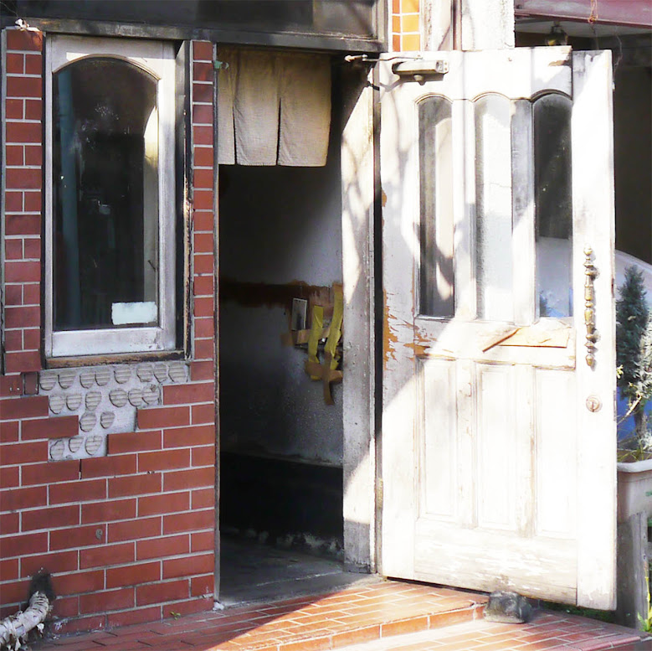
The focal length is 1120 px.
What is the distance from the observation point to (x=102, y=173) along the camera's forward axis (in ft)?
16.8

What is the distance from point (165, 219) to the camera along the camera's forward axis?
5.25 m

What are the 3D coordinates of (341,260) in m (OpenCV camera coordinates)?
(0.09, -0.37, 6.29)

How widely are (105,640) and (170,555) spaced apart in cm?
51

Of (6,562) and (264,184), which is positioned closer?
(6,562)

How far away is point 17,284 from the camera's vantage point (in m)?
4.78

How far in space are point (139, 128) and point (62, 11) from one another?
2.05 ft

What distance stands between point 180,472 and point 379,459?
1209 millimetres

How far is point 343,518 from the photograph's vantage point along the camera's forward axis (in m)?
6.26

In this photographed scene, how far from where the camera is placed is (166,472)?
5203mm

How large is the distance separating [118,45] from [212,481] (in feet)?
6.78

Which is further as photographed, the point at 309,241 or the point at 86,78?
the point at 309,241

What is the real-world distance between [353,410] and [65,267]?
1.84 m

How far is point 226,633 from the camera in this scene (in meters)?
5.06

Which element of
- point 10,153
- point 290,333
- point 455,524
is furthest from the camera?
point 290,333

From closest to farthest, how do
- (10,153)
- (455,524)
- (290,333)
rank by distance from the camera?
(10,153) → (455,524) → (290,333)

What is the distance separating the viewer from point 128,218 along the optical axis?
5191 mm

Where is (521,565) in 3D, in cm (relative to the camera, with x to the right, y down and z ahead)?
(96, 117, 546)

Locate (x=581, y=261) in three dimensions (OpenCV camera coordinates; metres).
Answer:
(1.19, -0.30, 5.21)

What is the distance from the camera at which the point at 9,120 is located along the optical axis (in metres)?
4.74

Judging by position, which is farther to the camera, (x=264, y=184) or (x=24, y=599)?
(x=264, y=184)

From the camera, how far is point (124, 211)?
5.18 metres

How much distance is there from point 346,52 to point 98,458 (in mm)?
2478
